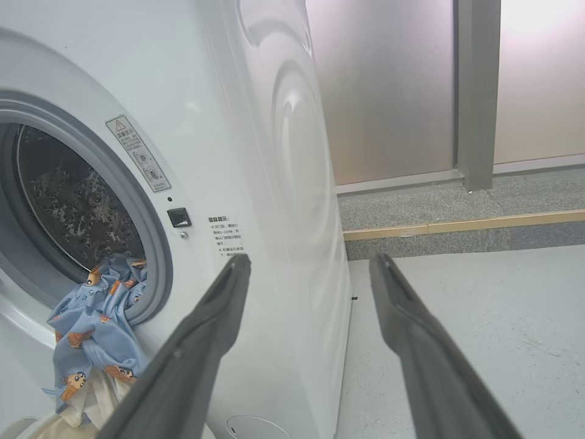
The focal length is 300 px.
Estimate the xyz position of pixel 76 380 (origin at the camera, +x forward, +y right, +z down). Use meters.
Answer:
(0.466, -0.332, 0.247)

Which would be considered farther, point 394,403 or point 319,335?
point 394,403

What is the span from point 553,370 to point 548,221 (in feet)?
1.560

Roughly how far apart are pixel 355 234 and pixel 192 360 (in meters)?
0.954

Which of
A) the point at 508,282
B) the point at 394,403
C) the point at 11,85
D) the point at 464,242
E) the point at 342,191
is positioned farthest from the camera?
the point at 342,191

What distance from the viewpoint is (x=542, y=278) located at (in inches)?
30.07

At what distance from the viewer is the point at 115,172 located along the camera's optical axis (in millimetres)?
339

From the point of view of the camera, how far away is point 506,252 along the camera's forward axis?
0.893 m

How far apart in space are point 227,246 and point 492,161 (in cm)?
108.1

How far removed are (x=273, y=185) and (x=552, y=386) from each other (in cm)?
65.0

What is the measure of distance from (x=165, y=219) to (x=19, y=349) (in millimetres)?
473

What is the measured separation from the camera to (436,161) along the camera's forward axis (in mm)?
1160

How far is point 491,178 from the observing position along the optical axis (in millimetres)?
1047

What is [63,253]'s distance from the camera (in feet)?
1.805

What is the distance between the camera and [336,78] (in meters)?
1.101

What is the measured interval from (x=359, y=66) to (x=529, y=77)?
1.946 ft

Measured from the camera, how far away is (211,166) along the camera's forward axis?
0.951ft

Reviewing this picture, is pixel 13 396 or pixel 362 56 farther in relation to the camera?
pixel 362 56

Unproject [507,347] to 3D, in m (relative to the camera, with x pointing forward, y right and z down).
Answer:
(0.618, 0.470, 0.281)

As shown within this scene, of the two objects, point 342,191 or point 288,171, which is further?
point 342,191

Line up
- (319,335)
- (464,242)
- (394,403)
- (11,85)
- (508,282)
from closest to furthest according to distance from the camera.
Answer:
(11,85)
(319,335)
(394,403)
(508,282)
(464,242)

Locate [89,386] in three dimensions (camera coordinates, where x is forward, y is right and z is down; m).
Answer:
(0.480, -0.321, 0.264)

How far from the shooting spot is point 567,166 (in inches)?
40.43
